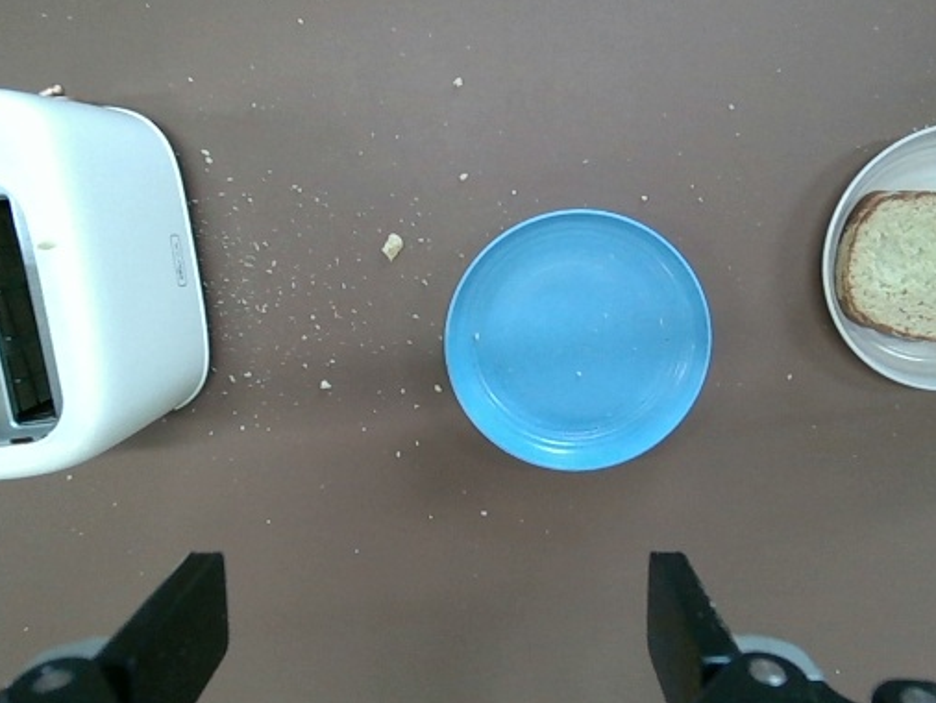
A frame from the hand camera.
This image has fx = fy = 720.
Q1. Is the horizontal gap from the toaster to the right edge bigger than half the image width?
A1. yes

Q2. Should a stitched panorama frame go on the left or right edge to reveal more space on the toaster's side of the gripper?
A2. left

